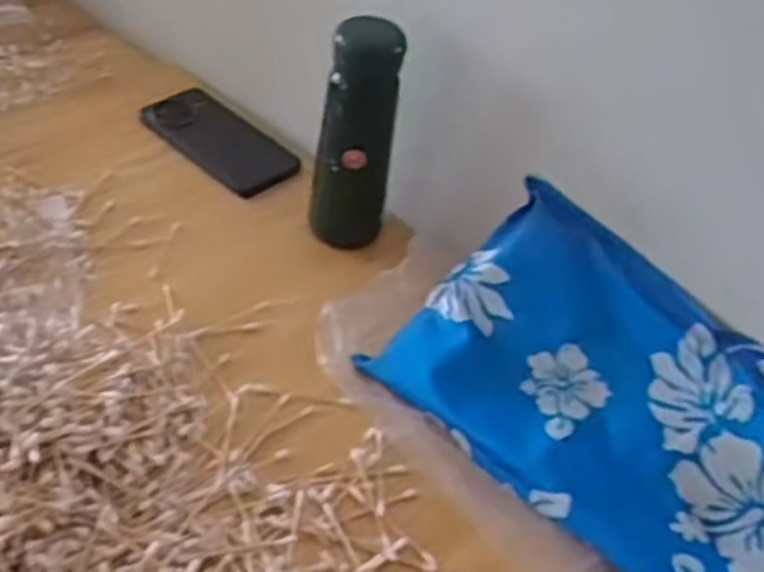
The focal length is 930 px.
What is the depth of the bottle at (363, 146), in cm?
70.1
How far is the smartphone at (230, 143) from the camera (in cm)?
83.6
